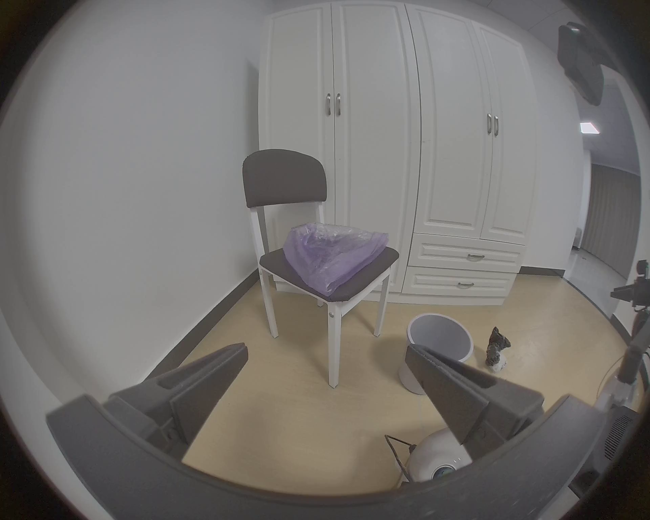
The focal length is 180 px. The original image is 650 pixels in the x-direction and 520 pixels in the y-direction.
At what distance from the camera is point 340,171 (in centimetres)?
77.5

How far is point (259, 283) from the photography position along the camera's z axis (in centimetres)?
126.1

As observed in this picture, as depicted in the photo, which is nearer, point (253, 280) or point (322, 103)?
point (322, 103)

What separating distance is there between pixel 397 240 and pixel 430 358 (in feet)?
2.83

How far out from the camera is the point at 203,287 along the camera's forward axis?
78.1 centimetres

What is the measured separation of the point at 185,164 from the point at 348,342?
42.67 inches

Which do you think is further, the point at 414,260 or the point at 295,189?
the point at 414,260

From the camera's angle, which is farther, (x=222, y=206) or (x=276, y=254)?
(x=222, y=206)

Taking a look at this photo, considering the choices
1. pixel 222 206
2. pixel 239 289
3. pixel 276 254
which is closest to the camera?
pixel 276 254

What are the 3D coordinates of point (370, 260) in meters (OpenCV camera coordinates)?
(0.133, -0.002, 0.502)

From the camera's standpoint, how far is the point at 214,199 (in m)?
0.80

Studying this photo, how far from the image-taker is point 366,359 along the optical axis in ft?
2.22

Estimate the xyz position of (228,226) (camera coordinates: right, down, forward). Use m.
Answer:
(-0.562, -0.199, 0.940)

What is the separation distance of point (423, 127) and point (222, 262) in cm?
123.7

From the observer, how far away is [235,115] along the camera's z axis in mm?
798

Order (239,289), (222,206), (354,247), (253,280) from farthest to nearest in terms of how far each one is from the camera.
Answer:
1. (253,280)
2. (239,289)
3. (222,206)
4. (354,247)

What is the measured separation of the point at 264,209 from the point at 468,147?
3.603 ft

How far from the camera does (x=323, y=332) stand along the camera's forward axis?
2.733 ft

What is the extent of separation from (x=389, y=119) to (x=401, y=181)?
0.29m

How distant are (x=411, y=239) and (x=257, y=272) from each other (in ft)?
3.50

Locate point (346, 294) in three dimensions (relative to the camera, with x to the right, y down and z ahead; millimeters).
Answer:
(49, 76, 386)

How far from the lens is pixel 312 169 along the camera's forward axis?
69.5 cm

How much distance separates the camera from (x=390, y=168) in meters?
0.72
